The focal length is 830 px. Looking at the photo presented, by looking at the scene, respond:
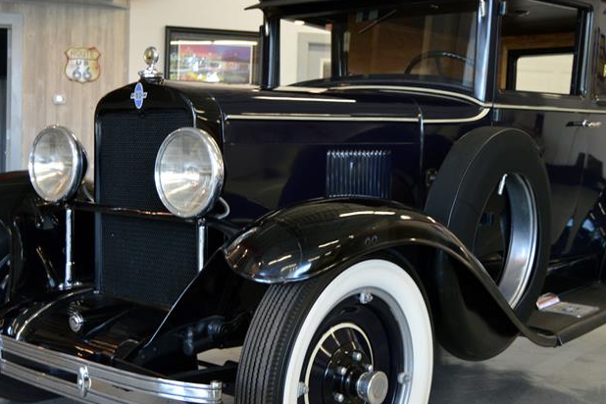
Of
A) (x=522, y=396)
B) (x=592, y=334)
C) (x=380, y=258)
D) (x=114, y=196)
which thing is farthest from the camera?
(x=592, y=334)

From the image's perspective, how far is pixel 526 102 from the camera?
3.25m

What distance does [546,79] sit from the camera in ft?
24.7

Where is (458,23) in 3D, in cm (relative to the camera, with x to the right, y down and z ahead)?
(58, -67, 318)

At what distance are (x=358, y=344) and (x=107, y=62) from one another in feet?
18.5

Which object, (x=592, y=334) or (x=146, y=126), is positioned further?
(x=592, y=334)

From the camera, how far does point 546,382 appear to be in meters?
3.69

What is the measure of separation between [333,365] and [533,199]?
1.19 metres

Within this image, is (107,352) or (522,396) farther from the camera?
(522,396)

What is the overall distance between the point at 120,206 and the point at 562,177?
1.85 meters

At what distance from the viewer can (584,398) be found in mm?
3472

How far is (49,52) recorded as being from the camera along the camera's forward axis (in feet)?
24.0

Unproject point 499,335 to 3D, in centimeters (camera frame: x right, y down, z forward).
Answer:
(66, 45, 280)

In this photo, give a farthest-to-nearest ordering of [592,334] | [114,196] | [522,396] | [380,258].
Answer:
[592,334]
[522,396]
[114,196]
[380,258]

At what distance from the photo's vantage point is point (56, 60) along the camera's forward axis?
732cm

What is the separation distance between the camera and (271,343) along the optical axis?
2.01 metres

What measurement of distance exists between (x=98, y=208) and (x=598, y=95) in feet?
7.17

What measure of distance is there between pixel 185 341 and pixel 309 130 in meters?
0.77

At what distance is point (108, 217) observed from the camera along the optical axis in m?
2.79

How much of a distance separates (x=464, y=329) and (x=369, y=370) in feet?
1.68

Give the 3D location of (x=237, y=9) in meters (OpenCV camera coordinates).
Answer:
(-0.59, -1.74, 7.68)

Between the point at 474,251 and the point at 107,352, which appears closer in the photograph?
the point at 107,352

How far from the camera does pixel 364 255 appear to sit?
2166 mm
